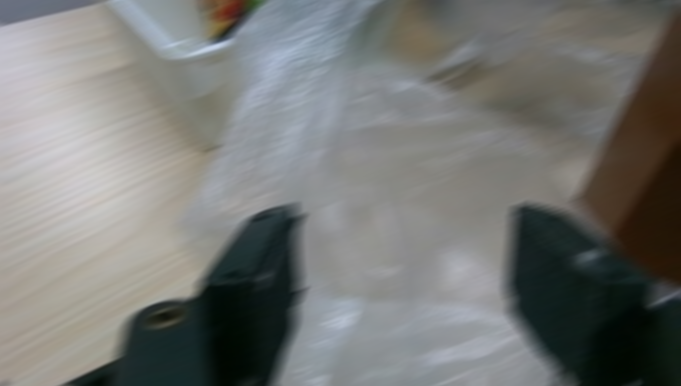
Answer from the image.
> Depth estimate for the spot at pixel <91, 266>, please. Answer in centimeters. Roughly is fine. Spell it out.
Twenty-three centimetres
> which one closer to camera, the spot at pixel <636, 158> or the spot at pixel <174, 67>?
The spot at pixel <636, 158>
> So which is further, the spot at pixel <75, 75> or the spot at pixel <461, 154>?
The spot at pixel <75, 75>
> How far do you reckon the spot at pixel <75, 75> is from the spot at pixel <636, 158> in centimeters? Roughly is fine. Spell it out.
Forty centimetres
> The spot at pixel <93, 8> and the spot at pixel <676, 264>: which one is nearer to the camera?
The spot at pixel <676, 264>
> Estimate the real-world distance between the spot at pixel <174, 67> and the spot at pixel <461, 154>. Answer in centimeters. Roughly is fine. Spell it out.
Sixteen centimetres
